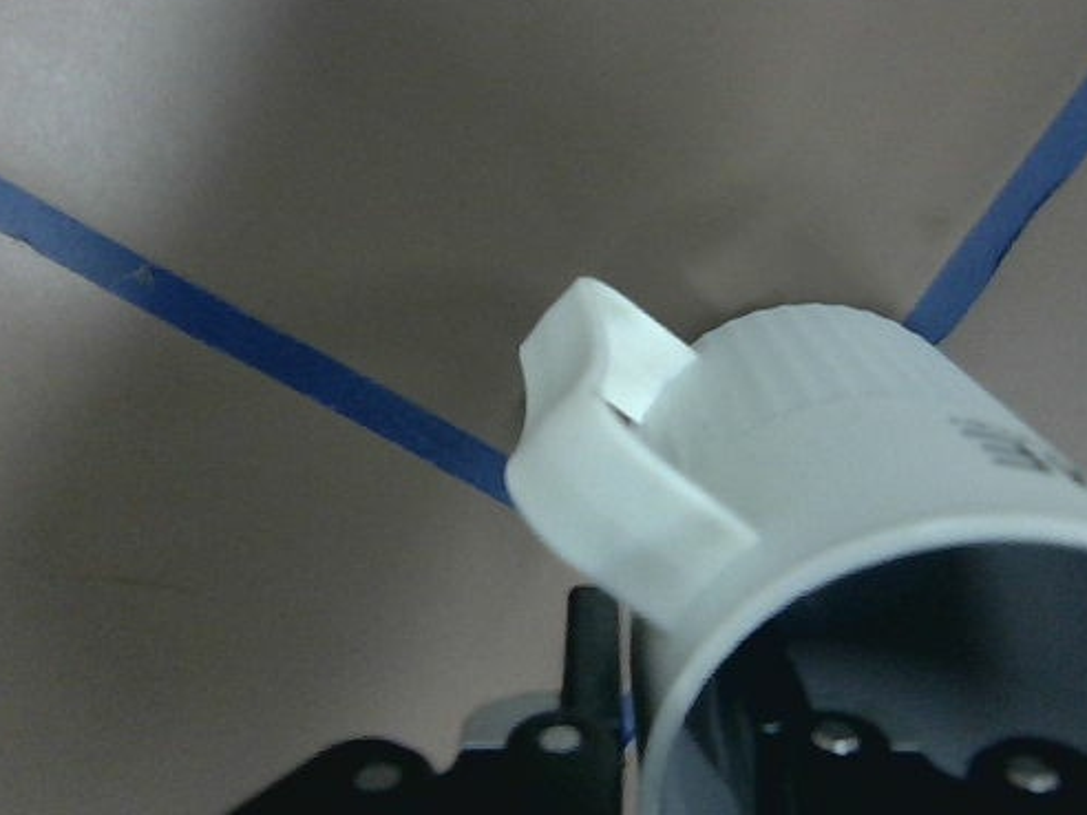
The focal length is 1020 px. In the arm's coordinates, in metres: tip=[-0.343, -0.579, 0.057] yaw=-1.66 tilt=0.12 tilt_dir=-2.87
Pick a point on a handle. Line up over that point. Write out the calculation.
Handle: pixel (595, 493)
Spot straight below the gripper: (664, 656)
Error right in the image ≈ -0.011 m
Error up in the image ≈ 0.037 m
Image right, in the arm's axes = (cos(yaw), sin(yaw)) = (cos(-1.66), sin(-1.66)) = (-0.089, -0.996)
Image up, in the arm's axes = (-sin(yaw), cos(yaw)) = (0.996, -0.089)
Move = error right × image right + error up × image up = -0.011 × (-0.089, -0.996) + 0.037 × (0.996, -0.089) = (0.038, 0.008) m
Goal = tip + move = (-0.343, -0.579) + (0.038, 0.008) = (-0.305, -0.571) m
Length of the move = √(0.038² + 0.008²) = 0.039 m
Lined up already (within 0.02 m)? 0.039 ≥ 0.02, so no
